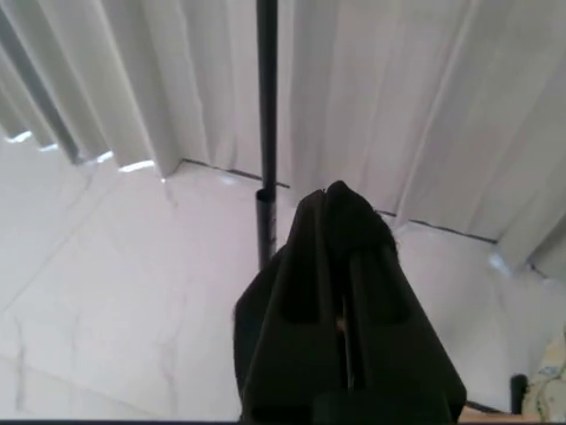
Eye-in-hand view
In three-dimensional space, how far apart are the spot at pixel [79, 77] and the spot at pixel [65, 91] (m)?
Approximately 0.12 m

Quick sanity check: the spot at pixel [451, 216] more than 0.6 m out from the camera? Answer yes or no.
Yes

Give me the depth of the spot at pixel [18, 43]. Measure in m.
Approximately 1.31 m

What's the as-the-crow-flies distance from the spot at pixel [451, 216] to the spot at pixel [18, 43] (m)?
Approximately 1.64 m

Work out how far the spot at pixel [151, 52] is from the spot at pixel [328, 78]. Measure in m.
Approximately 0.59 m

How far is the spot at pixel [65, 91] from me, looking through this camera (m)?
Approximately 1.42 m

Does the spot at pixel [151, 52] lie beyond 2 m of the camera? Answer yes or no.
No

